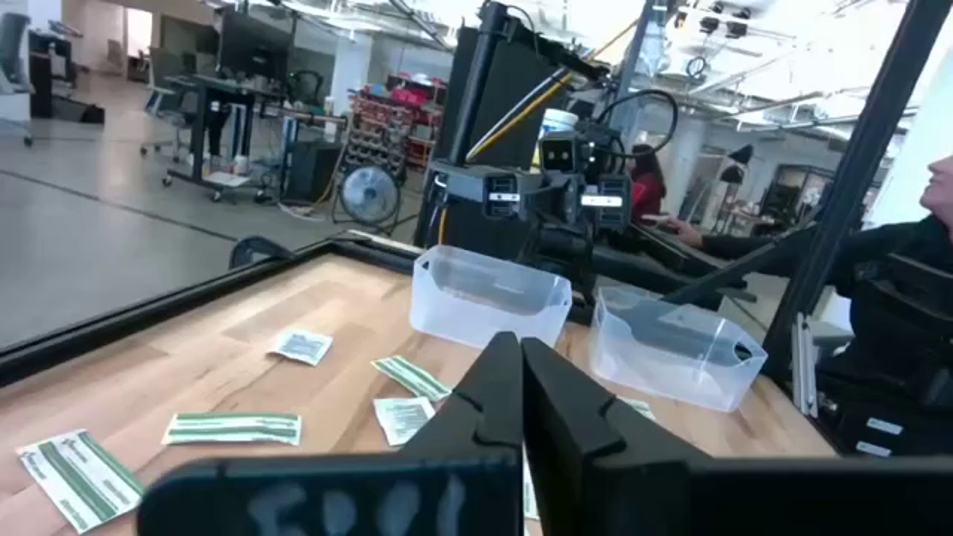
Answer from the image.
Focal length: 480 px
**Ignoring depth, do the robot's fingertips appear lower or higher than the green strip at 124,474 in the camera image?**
Higher.

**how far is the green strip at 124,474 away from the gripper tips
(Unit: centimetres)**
27 centimetres.

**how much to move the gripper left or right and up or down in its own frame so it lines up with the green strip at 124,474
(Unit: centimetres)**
21 centimetres to the left, then 14 centimetres down.

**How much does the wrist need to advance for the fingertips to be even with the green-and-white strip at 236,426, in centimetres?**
16 centimetres.

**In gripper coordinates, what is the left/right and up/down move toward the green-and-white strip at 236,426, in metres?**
0.17 metres to the left, then 0.15 metres down.

